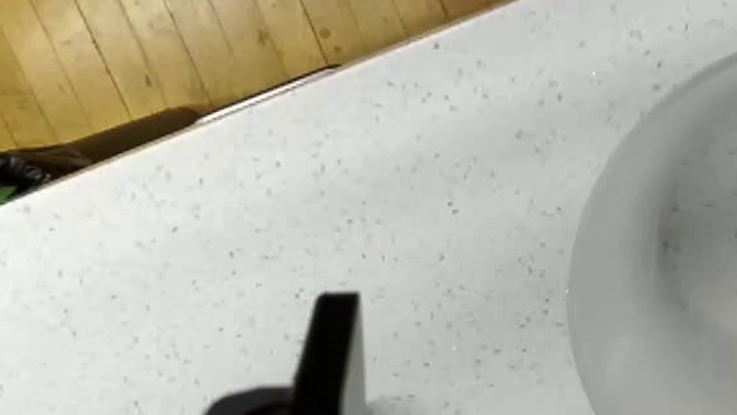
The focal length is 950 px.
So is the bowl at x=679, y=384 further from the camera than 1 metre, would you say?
No

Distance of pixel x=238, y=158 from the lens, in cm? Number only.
43.9

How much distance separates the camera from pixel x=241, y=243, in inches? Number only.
17.7

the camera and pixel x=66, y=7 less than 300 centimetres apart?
Yes

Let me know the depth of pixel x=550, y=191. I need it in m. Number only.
0.424

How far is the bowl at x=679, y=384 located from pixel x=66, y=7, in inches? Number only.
42.9

